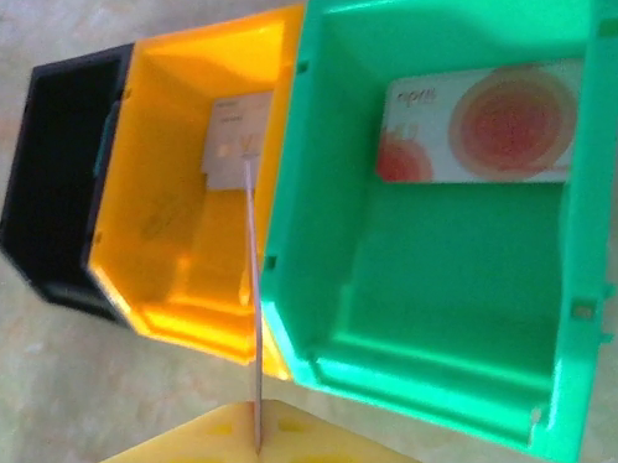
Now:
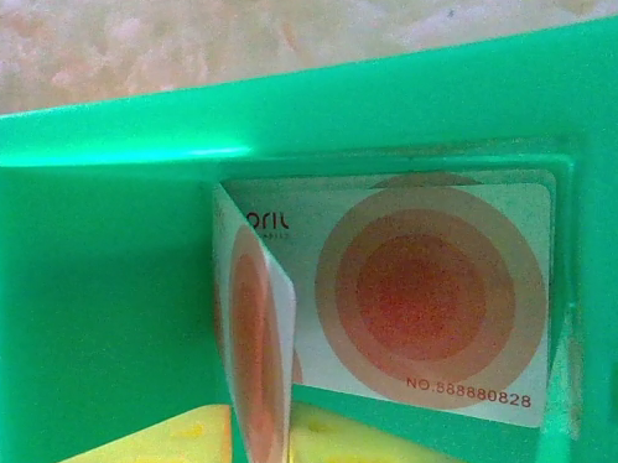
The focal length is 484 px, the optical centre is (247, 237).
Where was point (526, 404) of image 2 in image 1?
[562, 169]
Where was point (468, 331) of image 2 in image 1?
[534, 136]
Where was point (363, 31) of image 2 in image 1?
hidden
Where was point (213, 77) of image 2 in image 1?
hidden
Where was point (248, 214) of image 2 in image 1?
[411, 92]
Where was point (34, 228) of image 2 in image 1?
[329, 52]
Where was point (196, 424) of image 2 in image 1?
on the gripper
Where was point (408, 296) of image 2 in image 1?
[502, 124]
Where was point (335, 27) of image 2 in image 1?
hidden
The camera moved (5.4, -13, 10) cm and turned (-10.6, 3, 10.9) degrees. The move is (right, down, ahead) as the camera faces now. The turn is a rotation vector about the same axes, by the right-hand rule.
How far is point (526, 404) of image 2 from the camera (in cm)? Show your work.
In image 1: (562, 169)
Lens distortion: small
With the camera's turn undone = (562, 169) rotated by (10.6, -3, -10.9) degrees = (516, 20)
Parallax in y = 20 - 404 = -384 px
Pixels from centre = 20 - 237 = -217 px
Depth = (focal length * move down - pixels from centre * move ahead) / parallax = (484 * (-13) - (-217) * 10) / (-384) = (-6292 - (-2170)) / (-384) = -4122 / (-384) = 10.7 cm
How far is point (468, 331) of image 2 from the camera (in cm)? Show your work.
In image 1: (534, 136)
Lens distortion: small
With the camera's turn undone = (534, 136) rotated by (10.6, -3, -10.9) degrees = (485, -11)
Parallax in y = -11 - 331 = -342 px
Pixels from centre = -11 - 237 = -248 px
Depth = (focal length * move down - pixels from centre * move ahead) / parallax = (484 * (-13) - (-248) * 10) / (-342) = (-6292 - (-2480)) / (-342) = -3812 / (-342) = 11.1 cm
